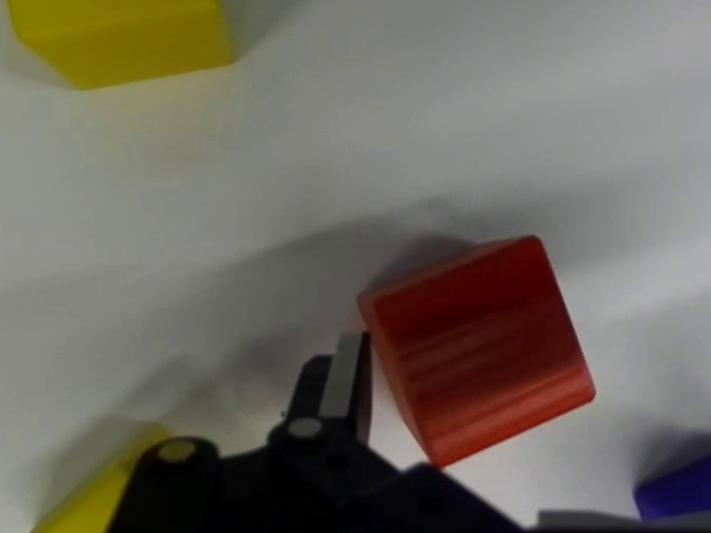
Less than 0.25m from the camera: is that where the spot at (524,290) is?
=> yes
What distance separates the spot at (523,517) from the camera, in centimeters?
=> 23.9
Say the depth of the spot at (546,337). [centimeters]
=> 19.0
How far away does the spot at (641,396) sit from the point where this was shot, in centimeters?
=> 24.3
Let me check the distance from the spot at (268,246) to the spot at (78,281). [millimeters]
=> 59
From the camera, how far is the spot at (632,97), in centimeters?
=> 24.4
